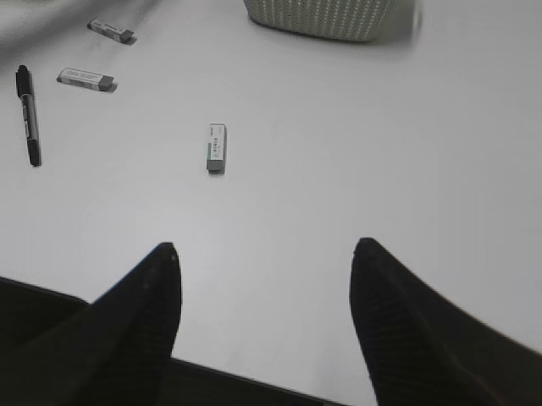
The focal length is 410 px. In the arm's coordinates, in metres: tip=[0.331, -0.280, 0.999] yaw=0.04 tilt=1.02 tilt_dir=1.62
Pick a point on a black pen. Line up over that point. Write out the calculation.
Black pen: at (25, 92)
Going straight down, the gripper lands at: (270, 390)
Error right in the image ~ -0.248 m
Error up in the image ~ 0.280 m
Image right, in the arm's axes = (cos(yaw), sin(yaw)) = (cos(0.04), sin(0.04)) = (0.999, 0.040)
Image up, in the arm's axes = (-sin(yaw), cos(yaw)) = (-0.040, 0.999)
Move = error right * image right + error up * image up = -0.248 * (0.999, 0.040) + 0.280 * (-0.040, 0.999) = (-0.259, 0.270) m
Target = tip + move = (0.331, -0.280) + (-0.259, 0.270) = (0.072, -0.010) m
Length of the move = sqrt((-0.259)**2 + 0.270**2) = 0.374 m
Lined up to begin with (within 0.02 m)? 0.374 >= 0.02, so no
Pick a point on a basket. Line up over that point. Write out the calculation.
Basket: at (347, 20)
Going straight down, the gripper lands at: (270, 390)
Error right in the image ~ 0.094 m
Error up in the image ~ 0.380 m
Image right, in the arm's axes = (cos(yaw), sin(yaw)) = (cos(0.04), sin(0.04)) = (0.999, 0.040)
Image up, in the arm's axes = (-sin(yaw), cos(yaw)) = (-0.040, 0.999)
Move = error right * image right + error up * image up = 0.094 * (0.999, 0.040) + 0.380 * (-0.040, 0.999) = (0.079, 0.383) m
Target = tip + move = (0.331, -0.280) + (0.079, 0.383) = (0.410, 0.103) m
Length of the move = sqrt(0.079**2 + 0.383**2) = 0.391 m
Lined up to begin with (within 0.02 m)? 0.391 >= 0.02, so no
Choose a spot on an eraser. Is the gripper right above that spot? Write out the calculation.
Eraser: at (70, 76)
Going straight down, the gripper lands at: (270, 390)
Error right in the image ~ -0.208 m
Error up in the image ~ 0.304 m
Image right, in the arm's axes = (cos(yaw), sin(yaw)) = (cos(0.04), sin(0.04)) = (0.999, 0.040)
Image up, in the arm's axes = (-sin(yaw), cos(yaw)) = (-0.040, 0.999)
Move = error right * image right + error up * image up = -0.208 * (0.999, 0.040) + 0.304 * (-0.040, 0.999) = (-0.220, 0.295) m
Target = tip + move = (0.331, -0.280) + (-0.220, 0.295) = (0.111, 0.015) m
Length of the move = sqrt((-0.220)**2 + 0.295**2) = 0.368 m
Lined up (within 0.02 m)? 0.368 >= 0.02, so no
